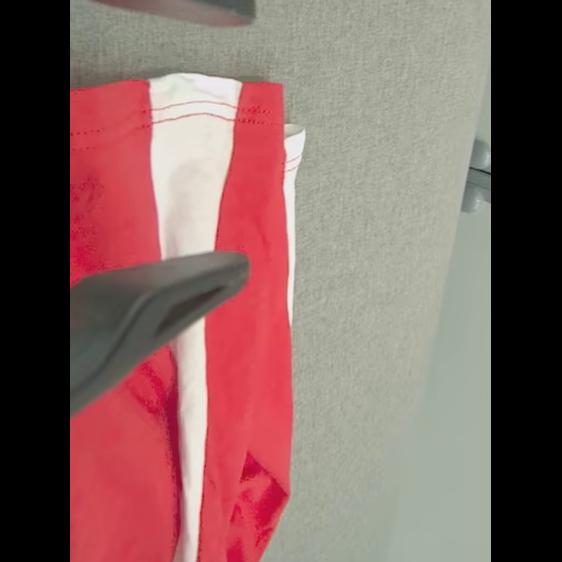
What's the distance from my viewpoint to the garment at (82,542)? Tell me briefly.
The garment at (82,542) sits about 230 millimetres away.
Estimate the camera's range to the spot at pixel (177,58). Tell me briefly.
203 millimetres from the camera.
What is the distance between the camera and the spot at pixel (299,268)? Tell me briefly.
Estimated at 313 millimetres.
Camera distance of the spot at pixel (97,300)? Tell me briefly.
Approximately 84 millimetres.
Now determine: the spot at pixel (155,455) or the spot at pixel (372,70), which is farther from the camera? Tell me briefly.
It's the spot at pixel (372,70).
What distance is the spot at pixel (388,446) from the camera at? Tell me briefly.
The depth is 537 millimetres.
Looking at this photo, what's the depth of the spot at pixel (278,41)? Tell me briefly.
Estimated at 230 millimetres.
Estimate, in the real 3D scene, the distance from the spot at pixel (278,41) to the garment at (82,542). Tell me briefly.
About 206 millimetres.
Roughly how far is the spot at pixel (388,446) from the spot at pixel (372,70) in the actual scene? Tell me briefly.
Looks like 354 millimetres.
